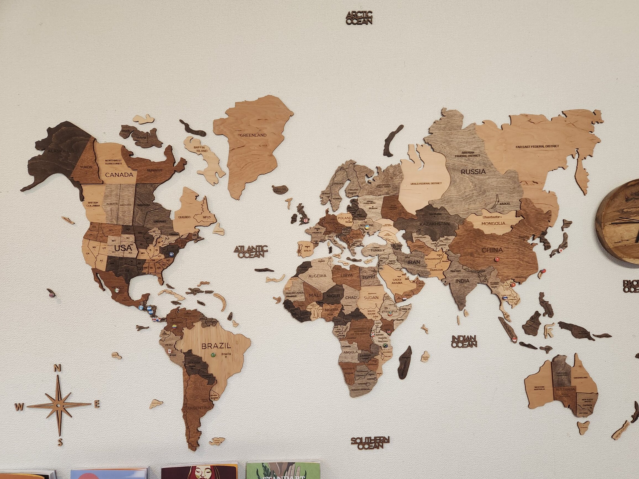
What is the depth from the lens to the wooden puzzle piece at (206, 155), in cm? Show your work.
Opposite edges: (190, 136), (214, 185)
Actual span across the line of sight ≈ 12.9 cm
Apparent span = √((214 - 190)² + (185 - 136)²) = 55 px
Focal length ≈ 470 px
Distance from the camera = focal length · actual span / apparent span = 470 · 12.9 / 55 = 110.2 cm
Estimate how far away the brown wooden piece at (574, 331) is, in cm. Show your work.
Opposite edges: (559, 326), (594, 339)
Actual span across the line of sight ≈ 9.2 cm
Apparent span = √((594 - 559)² + (339 - 326)²) = 37 px
Distance from the camera = focal length · actual span / apparent span = 470 · 9.2 / 37 = 116.9 cm
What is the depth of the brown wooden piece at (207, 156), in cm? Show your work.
Opposite edges: (190, 136), (214, 185)
Actual span across the line of sight ≈ 12.9 cm
Apparent span = √((214 - 190)² + (185 - 136)²) = 55 px
Distance from the camera = focal length · actual span / apparent span = 470 · 12.9 / 55 = 110.2 cm
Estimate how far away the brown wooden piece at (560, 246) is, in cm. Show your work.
Opposite edges: (566, 233), (550, 257)
Actual span across the line of sight ≈ 7.0 cm
Apparent span = √((566 - 550)² + (257 - 233)²) = 29 px
Distance from the camera = focal length · actual span / apparent span = 470 · 7.0 / 29 = 113.4 cm
